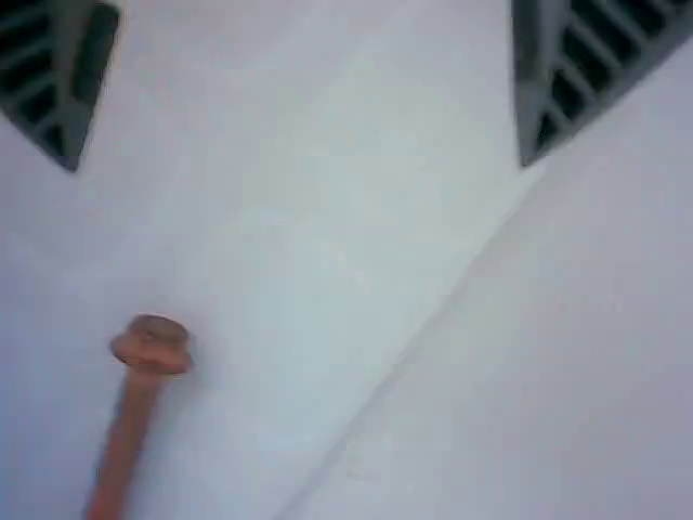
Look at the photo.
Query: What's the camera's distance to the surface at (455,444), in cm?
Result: The surface at (455,444) sits about 26.1 cm away.
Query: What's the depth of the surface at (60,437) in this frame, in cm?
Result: Maybe 25.3 cm.
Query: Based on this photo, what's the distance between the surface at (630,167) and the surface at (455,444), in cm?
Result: About 18.2 cm.
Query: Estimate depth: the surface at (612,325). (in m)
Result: 0.270 m.
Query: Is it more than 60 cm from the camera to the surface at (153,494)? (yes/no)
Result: no
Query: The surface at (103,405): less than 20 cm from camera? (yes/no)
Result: no
